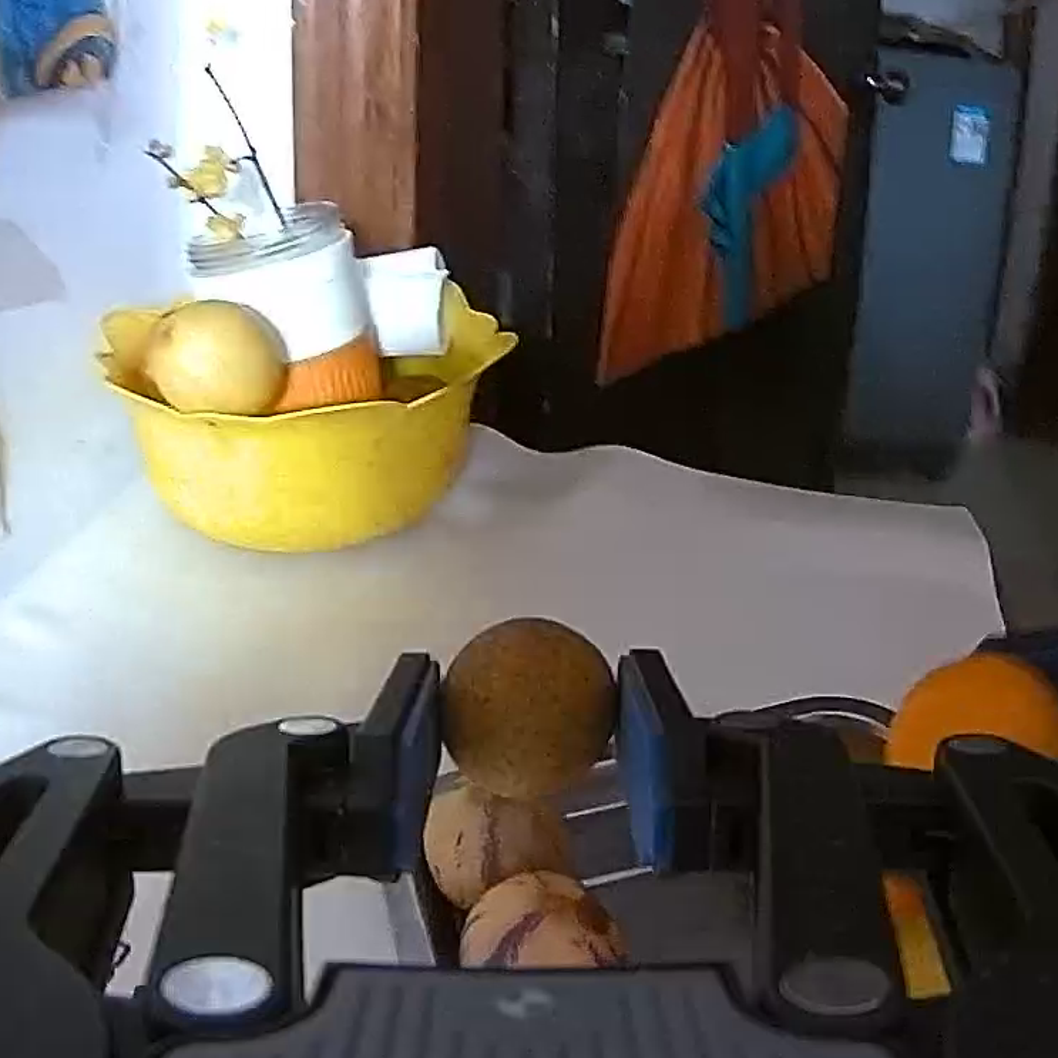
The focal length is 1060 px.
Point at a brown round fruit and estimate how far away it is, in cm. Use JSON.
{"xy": [527, 923], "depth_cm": 26.6}
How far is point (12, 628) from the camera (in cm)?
44.3
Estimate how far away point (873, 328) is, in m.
1.846
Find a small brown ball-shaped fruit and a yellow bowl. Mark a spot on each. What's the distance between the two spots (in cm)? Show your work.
Small brown ball-shaped fruit: pixel (527, 685), depth ≈ 14.4 cm
Yellow bowl: pixel (313, 480), depth ≈ 47.6 cm
Gap in the image plane ≈ 9.9 cm
Depth gap = 47.6 − 14.4 = 33.2 cm
Straight-line distance = √(gap in the image plane² + depth gap²) = √(9.9² + 33.2²) = 34.6 cm
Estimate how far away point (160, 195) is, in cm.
56.5
